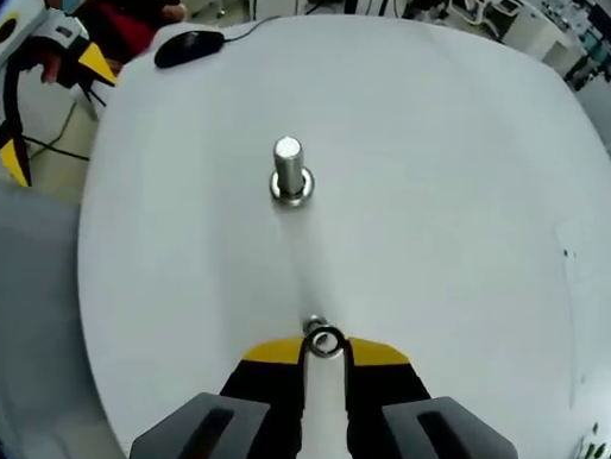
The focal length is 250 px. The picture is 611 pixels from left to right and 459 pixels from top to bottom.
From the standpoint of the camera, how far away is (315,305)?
187mm

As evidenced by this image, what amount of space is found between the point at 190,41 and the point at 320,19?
0.209 metres

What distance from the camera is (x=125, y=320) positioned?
17.9cm

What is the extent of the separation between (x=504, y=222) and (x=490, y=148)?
0.099 meters

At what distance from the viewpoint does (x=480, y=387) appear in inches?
6.32

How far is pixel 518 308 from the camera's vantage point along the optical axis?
0.182 meters

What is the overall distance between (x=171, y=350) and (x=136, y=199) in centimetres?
14.9

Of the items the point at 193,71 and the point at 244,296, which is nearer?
the point at 244,296

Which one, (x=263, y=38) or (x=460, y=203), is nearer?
(x=460, y=203)

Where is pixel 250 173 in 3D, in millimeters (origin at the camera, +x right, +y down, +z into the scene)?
(-50, -51, 220)

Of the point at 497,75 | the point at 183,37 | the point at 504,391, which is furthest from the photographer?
the point at 497,75

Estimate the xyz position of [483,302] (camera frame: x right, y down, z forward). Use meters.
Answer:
(0.164, 0.068, 0.186)

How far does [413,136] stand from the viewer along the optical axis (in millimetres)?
236

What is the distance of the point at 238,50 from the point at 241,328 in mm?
344

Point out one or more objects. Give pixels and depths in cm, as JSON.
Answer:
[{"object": "small washer", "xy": [323, 341], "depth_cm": 12.6}]

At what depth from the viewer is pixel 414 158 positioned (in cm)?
22.8

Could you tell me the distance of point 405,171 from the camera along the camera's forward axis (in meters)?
0.223

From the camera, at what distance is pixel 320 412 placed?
16.1 cm
